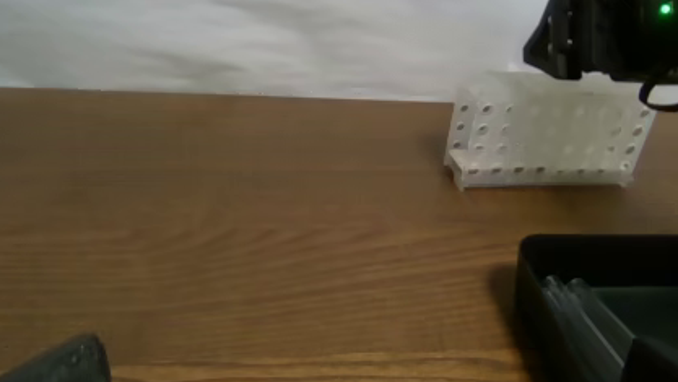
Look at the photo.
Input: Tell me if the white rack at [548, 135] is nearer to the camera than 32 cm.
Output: No.
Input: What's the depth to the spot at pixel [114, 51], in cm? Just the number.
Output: 58.9
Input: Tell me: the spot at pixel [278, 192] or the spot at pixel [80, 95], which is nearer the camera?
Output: spot at pixel [278, 192]
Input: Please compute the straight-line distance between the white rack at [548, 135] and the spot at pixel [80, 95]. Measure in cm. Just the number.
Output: 49.5
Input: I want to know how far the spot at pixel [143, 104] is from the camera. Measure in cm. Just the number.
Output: 58.2
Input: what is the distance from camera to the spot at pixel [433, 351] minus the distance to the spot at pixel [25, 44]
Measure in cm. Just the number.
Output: -25.8
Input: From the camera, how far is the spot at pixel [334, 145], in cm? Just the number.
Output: 53.1
